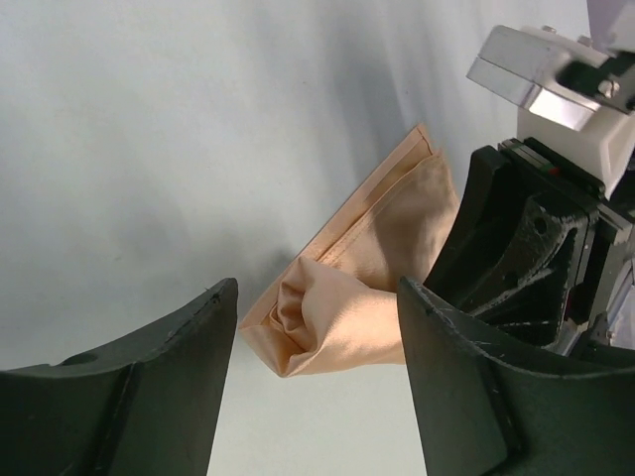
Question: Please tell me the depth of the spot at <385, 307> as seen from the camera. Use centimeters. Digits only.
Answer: 19.0

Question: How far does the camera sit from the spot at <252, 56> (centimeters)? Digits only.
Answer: 16.9

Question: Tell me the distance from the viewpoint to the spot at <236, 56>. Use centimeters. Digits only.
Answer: 16.4

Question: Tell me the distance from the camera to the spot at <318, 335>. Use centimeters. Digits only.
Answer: 16.7

